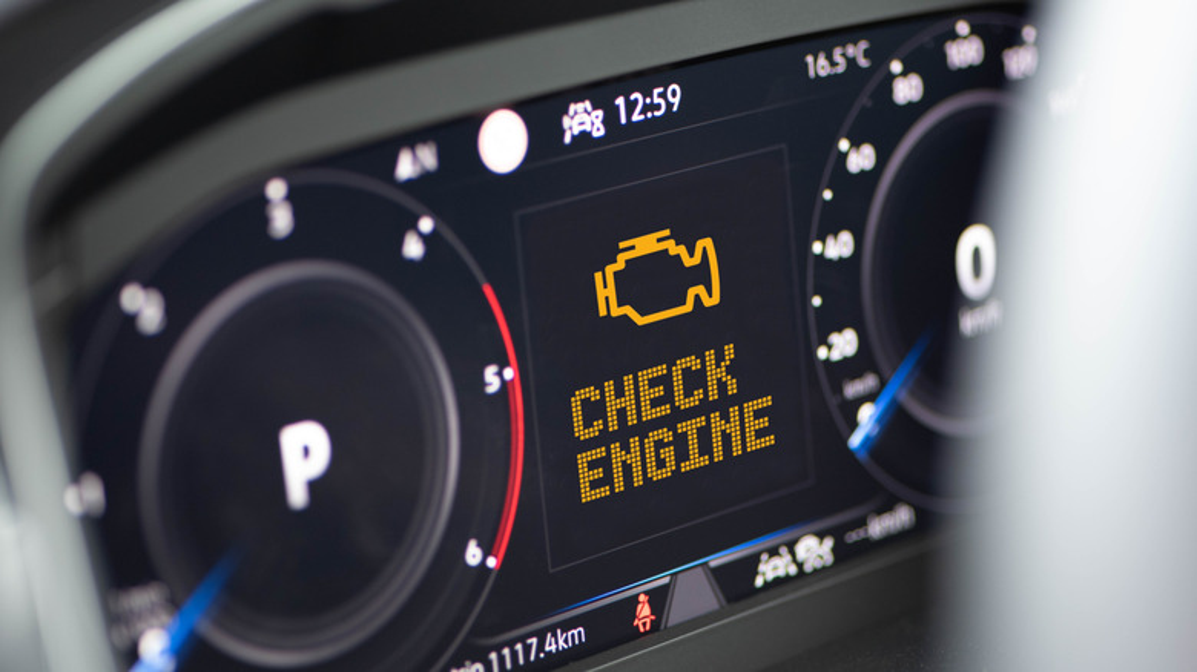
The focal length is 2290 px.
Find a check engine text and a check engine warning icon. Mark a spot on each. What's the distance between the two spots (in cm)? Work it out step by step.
Check engine text: at (665, 438), depth ≈ 43.2 cm
Check engine warning icon: at (652, 249), depth ≈ 42.7 cm
Difference across the image ≈ 3.5 cm
Depth difference = 43.2 - 42.7 = 0.5 cm
Distance = sqrt(difference across the image^2 + depth difference^2) = sqrt(3.5^2 + 0.5^2) = 3.5 cm
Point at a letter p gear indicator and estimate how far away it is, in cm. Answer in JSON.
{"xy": [303, 459], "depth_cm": 39.5}
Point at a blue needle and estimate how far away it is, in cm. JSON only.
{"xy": [889, 398], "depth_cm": 46.4}
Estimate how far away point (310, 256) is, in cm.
39.4
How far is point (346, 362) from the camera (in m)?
0.40
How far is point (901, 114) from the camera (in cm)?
45.6
